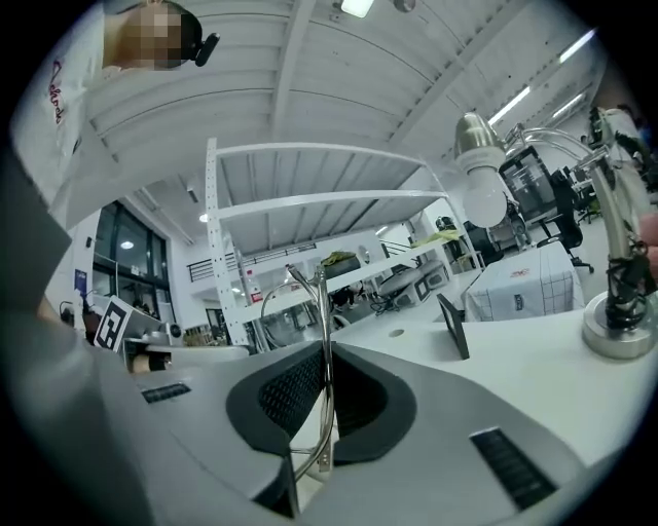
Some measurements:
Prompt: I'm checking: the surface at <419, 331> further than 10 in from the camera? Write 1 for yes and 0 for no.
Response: 1

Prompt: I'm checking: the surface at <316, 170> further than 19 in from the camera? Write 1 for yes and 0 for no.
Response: 1

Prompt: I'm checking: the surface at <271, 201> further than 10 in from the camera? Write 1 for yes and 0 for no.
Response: 1

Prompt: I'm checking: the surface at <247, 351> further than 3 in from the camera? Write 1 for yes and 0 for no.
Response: 1

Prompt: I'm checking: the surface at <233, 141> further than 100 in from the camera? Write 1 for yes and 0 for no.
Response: 0

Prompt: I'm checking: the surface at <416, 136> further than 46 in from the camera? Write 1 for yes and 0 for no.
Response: 1

